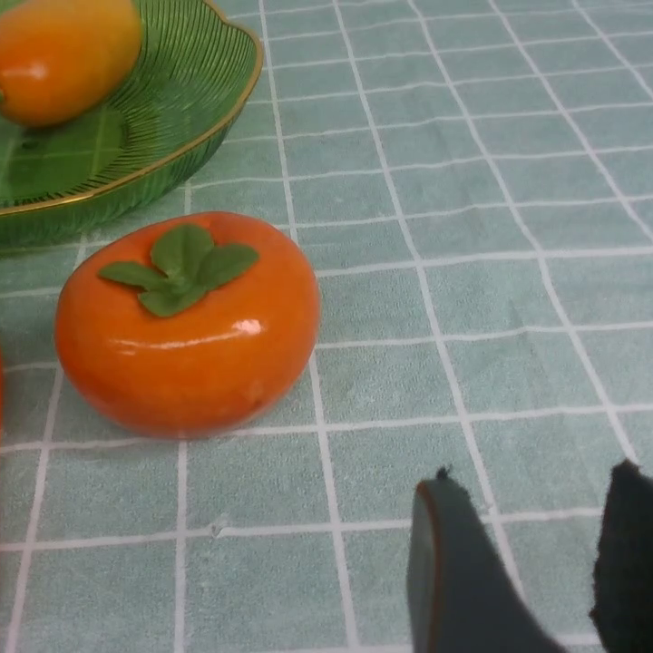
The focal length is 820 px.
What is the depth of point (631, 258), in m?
0.326
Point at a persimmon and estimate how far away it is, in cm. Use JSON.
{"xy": [189, 305], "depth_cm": 24.9}
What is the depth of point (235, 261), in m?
0.256
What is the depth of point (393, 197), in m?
0.373
